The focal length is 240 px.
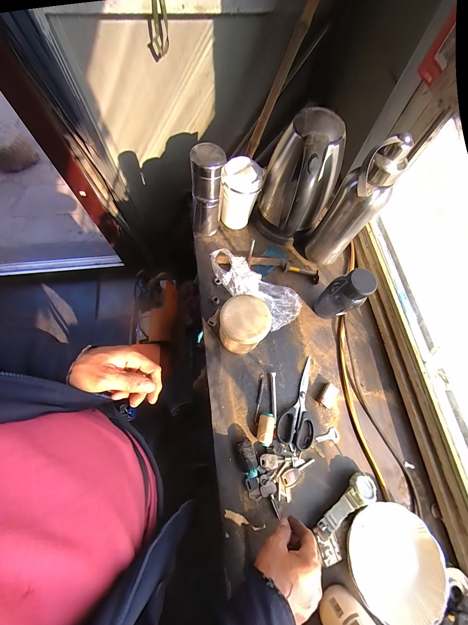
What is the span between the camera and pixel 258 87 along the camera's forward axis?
76.2 cm

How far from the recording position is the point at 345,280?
0.40 m

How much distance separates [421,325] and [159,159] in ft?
3.23

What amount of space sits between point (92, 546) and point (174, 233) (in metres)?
1.12

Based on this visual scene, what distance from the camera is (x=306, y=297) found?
1.783 feet

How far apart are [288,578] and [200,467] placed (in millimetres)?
815

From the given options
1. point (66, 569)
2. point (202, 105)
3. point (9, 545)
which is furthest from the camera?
point (202, 105)

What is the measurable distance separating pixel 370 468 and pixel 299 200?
0.50 m

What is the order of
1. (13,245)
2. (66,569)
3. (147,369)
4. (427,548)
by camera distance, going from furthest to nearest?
(13,245) → (427,548) → (147,369) → (66,569)

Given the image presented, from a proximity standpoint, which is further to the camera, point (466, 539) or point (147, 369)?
point (466, 539)

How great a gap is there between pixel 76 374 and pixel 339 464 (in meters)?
0.46

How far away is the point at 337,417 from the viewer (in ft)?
1.51

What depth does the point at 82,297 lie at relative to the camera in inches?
48.88

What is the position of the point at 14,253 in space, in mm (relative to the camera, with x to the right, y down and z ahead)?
(-1081, -292, 1172)

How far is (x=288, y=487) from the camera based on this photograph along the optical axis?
411 millimetres

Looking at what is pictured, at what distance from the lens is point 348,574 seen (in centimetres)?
37.3

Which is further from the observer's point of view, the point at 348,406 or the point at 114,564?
the point at 348,406

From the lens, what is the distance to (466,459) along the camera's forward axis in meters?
0.40

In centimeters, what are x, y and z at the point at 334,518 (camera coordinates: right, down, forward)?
(16.6, 34.0, 39.3)

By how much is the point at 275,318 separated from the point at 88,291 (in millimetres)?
1129

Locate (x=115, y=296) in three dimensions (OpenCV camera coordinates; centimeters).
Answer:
(-63.3, -8.5, 126.9)

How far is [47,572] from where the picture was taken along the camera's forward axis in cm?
16.6

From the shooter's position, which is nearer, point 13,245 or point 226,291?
point 226,291
